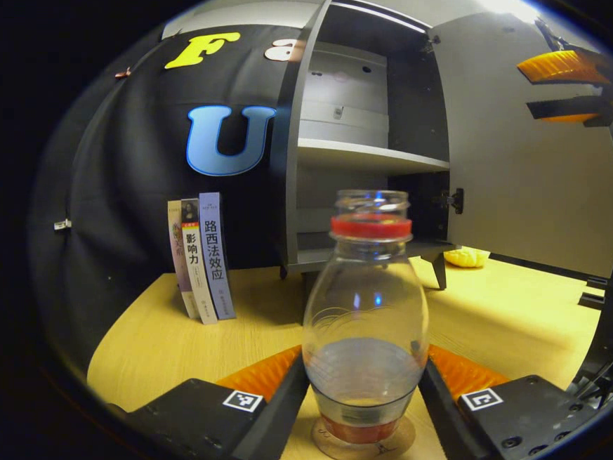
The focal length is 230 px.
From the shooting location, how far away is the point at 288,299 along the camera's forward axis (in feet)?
1.665

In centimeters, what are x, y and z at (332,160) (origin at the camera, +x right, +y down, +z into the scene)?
(4.6, -15.8, 42.8)

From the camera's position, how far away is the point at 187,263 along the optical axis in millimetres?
348

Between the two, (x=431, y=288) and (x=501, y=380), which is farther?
(x=431, y=288)

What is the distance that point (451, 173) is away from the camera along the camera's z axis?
403 millimetres

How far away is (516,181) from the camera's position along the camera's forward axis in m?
0.248

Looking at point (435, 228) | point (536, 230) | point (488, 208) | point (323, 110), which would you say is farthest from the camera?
point (323, 110)

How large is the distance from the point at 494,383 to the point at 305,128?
2.283 ft

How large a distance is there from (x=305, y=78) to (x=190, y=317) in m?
0.539

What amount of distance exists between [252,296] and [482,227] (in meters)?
0.544

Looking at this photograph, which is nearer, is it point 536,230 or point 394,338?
point 394,338

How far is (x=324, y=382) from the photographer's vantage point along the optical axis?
0.091 metres

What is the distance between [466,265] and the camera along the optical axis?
577mm

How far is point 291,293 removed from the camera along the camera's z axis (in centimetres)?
54.7

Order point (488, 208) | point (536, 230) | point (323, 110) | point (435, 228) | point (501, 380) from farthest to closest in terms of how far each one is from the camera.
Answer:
point (323, 110) → point (435, 228) → point (488, 208) → point (536, 230) → point (501, 380)

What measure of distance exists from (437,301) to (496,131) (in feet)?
1.432

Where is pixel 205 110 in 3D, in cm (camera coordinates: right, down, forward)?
(-38.9, -47.0, 63.4)

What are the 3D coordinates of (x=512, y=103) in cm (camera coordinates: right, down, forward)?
(34.8, -28.4, 21.4)

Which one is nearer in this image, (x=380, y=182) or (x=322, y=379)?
(x=322, y=379)

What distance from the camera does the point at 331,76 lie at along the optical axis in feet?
1.916

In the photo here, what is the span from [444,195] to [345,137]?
1.197 feet

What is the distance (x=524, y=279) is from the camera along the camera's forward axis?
0.422m

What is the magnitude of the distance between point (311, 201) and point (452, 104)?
1.572 ft
